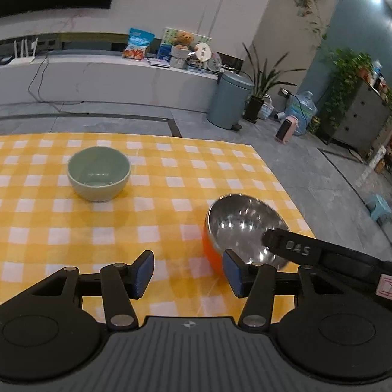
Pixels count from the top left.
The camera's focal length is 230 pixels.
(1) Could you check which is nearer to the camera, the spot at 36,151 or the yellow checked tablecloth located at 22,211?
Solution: yellow checked tablecloth located at 22,211
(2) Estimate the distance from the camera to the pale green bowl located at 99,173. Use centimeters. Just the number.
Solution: 34.3
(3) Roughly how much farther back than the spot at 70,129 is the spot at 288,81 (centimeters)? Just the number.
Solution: 86.0
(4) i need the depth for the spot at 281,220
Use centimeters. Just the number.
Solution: 30.9
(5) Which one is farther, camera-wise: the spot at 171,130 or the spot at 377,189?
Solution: spot at 377,189
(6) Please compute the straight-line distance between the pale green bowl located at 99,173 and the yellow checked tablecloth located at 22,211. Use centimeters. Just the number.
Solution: 14.2
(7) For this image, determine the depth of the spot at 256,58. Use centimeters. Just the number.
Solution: 169.7
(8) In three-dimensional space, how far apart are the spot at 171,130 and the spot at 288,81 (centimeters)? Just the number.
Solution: 147.5
